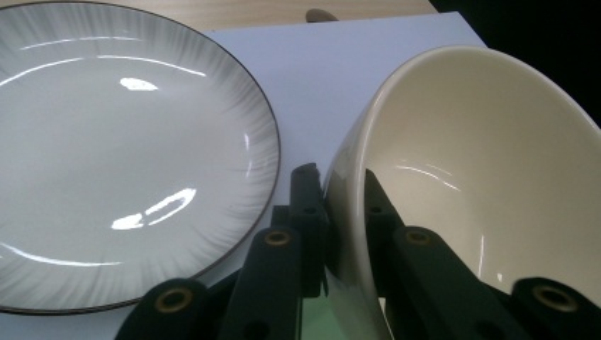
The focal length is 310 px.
range to the plate at (128, 149) ... 18.4 centimetres
camera range to the surface at (129, 238) ... 16.1 centimetres
